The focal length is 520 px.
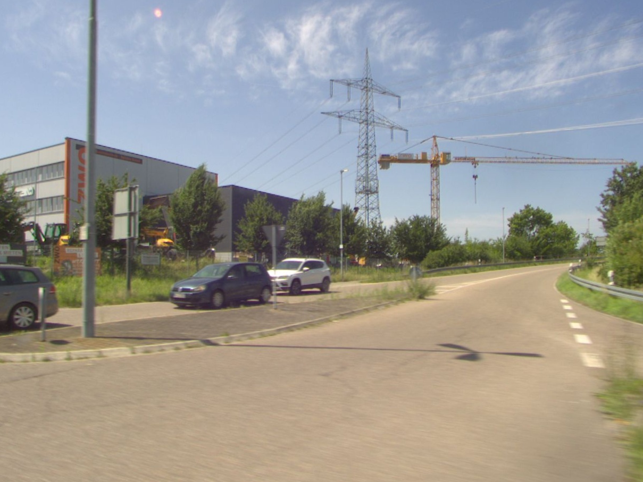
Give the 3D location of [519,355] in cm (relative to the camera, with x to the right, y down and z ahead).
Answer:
(356, 200, 963)

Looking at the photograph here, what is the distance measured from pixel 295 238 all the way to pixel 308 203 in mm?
3584

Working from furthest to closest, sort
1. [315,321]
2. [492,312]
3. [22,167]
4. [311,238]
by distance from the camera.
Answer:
[22,167], [311,238], [492,312], [315,321]

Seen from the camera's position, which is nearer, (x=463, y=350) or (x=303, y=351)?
(x=303, y=351)

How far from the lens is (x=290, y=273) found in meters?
23.1

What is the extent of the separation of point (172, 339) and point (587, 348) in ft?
26.9

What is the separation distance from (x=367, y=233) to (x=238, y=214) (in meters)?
16.8

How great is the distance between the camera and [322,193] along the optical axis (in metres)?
52.4

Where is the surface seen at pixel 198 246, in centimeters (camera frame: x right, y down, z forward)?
(-906, 43, 3794)

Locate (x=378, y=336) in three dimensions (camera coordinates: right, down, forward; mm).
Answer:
(1227, 2015, 11489)

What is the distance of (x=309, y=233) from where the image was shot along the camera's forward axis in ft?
167

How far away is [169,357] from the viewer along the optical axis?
331 inches

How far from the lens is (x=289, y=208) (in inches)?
2053

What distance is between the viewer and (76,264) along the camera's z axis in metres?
28.7

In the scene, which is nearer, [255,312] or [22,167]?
[255,312]

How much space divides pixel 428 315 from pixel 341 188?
23978mm

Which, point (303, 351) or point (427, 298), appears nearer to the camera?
point (303, 351)

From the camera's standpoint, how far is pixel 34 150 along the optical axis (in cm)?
5702

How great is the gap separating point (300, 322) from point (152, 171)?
54.4 m

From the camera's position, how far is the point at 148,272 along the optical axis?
3730cm

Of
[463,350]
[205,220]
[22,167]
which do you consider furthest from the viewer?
[22,167]

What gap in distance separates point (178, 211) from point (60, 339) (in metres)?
29.7

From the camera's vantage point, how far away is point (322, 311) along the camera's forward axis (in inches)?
612
